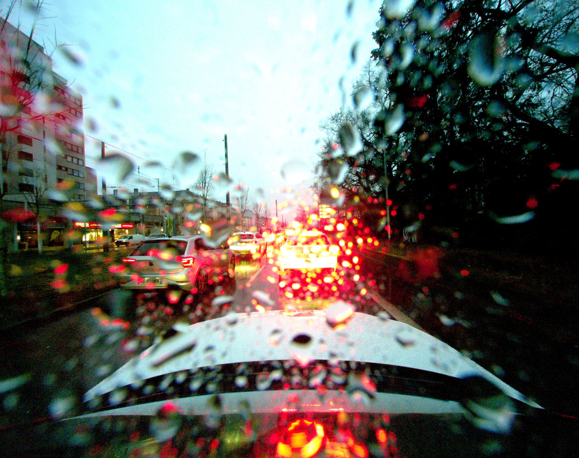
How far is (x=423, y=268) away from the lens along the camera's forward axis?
25.6 feet

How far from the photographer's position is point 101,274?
7536 millimetres

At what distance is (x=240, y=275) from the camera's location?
11781mm

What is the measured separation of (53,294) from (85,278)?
208 cm

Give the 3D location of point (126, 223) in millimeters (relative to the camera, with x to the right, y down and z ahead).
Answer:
(-37478, -857, 48503)

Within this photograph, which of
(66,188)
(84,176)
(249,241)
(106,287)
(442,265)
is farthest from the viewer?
(84,176)

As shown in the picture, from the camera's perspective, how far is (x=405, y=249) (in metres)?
9.10

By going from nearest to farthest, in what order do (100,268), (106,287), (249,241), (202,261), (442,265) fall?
(202,261), (106,287), (442,265), (100,268), (249,241)

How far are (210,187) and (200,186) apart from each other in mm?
1033

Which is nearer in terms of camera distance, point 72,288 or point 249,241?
point 72,288

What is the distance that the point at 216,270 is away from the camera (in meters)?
6.01

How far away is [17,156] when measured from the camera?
182 inches

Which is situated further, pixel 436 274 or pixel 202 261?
pixel 436 274

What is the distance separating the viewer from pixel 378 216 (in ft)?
51.1

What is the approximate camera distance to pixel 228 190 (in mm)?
19370

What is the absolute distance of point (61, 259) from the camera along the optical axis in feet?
45.1

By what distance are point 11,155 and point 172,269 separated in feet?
13.6

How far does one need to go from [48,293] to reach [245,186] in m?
20.9

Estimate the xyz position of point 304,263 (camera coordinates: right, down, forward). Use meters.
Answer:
(0.31, 1.02, 6.20)

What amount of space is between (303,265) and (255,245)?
654 cm

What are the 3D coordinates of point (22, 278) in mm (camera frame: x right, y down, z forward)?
(-9245, 1690, 7381)

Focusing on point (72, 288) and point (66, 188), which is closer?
point (72, 288)

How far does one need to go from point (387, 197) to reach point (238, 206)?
53.5ft
